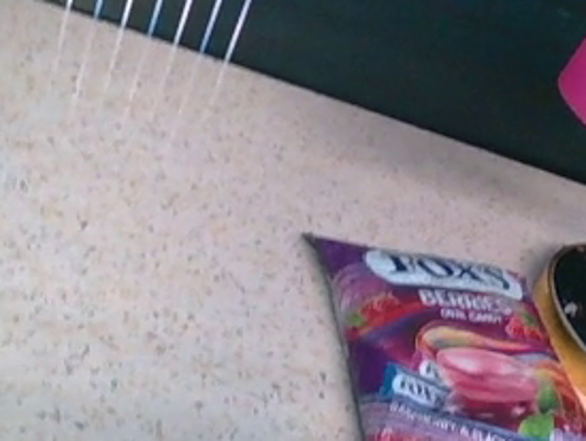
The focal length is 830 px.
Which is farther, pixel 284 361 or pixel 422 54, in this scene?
pixel 422 54

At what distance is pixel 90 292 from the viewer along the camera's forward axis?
381 millimetres

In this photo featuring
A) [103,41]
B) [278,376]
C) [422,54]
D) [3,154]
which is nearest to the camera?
[278,376]

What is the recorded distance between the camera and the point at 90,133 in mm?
471

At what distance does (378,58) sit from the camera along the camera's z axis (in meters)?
0.595

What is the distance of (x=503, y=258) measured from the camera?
529 mm

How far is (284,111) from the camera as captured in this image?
22.29 inches

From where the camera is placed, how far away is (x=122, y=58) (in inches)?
21.34

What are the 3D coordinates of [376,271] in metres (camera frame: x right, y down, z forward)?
(0.043, 0.026, 0.427)

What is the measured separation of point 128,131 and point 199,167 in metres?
0.045

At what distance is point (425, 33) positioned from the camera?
0.584m

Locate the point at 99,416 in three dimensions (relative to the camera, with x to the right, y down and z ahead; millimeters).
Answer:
(-77, 78, 333)

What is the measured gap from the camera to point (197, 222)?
44.5 centimetres

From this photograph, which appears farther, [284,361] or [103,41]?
[103,41]

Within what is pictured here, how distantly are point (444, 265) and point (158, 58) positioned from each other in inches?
9.53

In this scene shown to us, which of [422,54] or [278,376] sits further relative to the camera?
[422,54]

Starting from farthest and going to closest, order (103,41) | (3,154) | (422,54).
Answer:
(422,54)
(103,41)
(3,154)

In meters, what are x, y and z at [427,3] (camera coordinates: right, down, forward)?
(0.093, -0.150, 0.570)

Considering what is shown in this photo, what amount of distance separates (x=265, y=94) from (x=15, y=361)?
0.949 feet

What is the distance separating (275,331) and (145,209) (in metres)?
0.097

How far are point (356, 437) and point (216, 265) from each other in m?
0.115

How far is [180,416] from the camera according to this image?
0.347 m

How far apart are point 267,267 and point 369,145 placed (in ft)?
0.556
